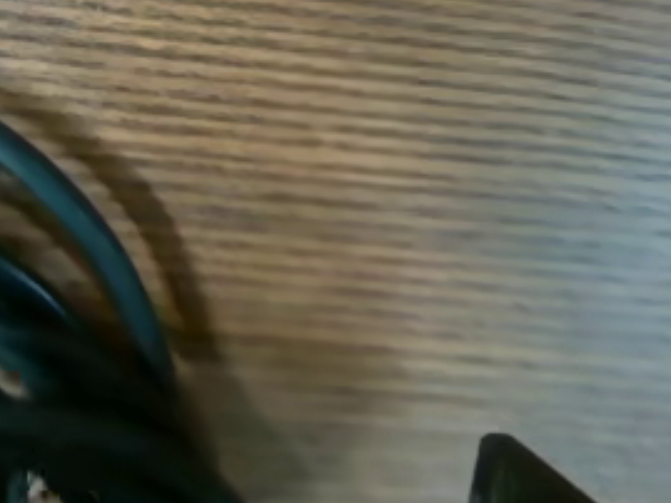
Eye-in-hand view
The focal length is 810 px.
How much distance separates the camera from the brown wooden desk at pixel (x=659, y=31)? The camera is 4.2 in from the brown wooden desk at pixel (x=659, y=31).
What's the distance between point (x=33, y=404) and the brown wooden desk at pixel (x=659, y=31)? Looks like 3.6 in.
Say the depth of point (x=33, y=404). 3.8 in.
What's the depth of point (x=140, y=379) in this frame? 4.0 in, roughly.
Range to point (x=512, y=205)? Somewhere near 4.3 in.
